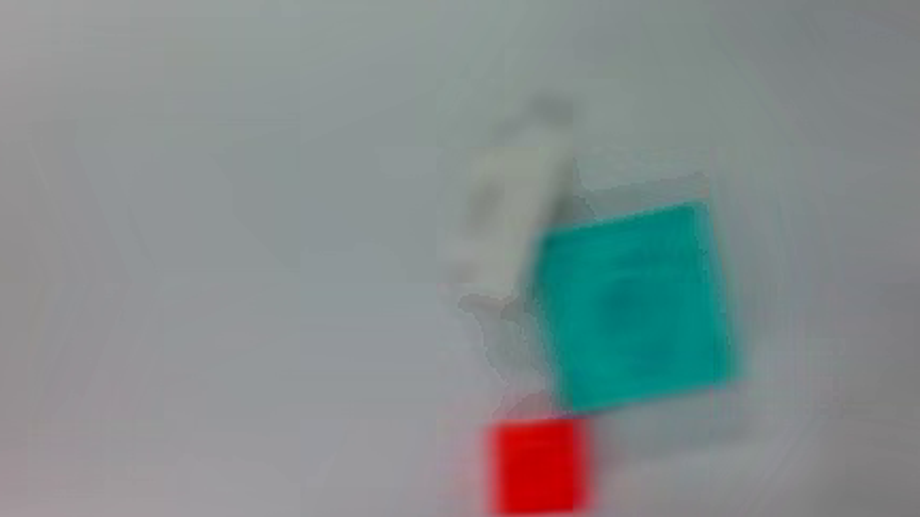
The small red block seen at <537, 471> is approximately 1.8 cm in width.
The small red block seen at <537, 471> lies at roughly 22.8 cm from the camera.
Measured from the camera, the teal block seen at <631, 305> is 23.2 cm away.
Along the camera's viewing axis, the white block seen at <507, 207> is 23.3 cm out.
